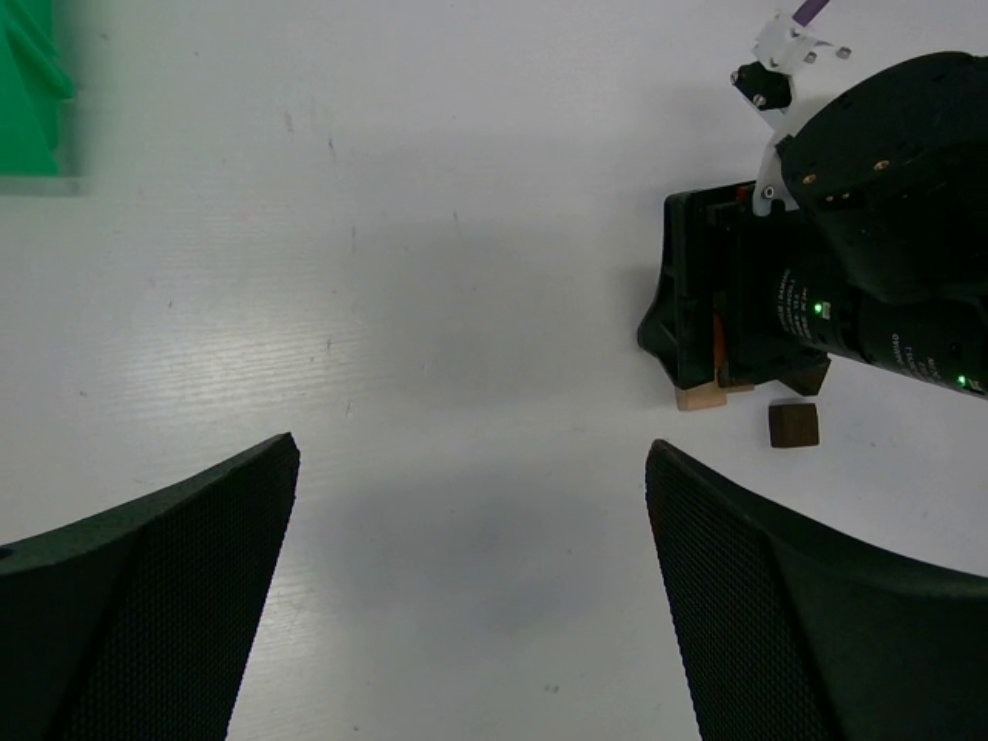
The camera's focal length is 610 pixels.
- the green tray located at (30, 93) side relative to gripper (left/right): Left.
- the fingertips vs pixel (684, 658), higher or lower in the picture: Higher.
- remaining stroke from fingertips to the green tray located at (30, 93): 8 inches.
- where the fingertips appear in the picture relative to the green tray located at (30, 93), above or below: Below.
